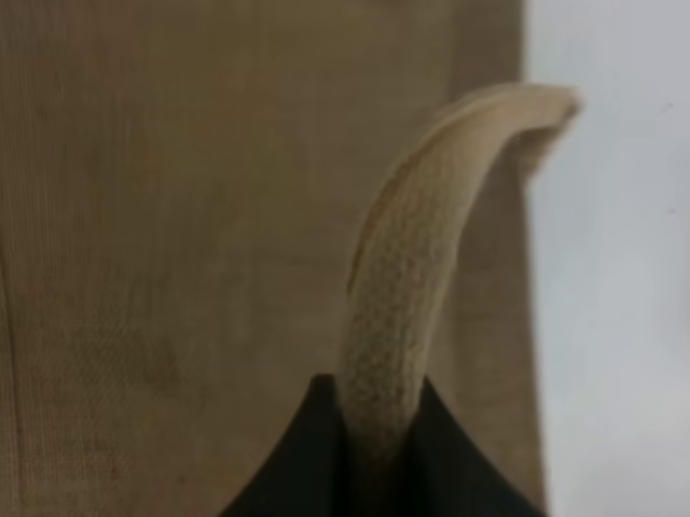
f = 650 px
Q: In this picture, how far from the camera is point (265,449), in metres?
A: Estimated at 0.238 m.
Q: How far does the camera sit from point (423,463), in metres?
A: Estimated at 0.090 m.
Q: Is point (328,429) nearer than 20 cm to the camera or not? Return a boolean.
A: true
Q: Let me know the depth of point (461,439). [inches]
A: It's roughly 3.8 in from the lens.
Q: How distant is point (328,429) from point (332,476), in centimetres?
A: Estimated: 1.1 cm.
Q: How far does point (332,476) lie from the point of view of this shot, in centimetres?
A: It's about 8.8 cm away.
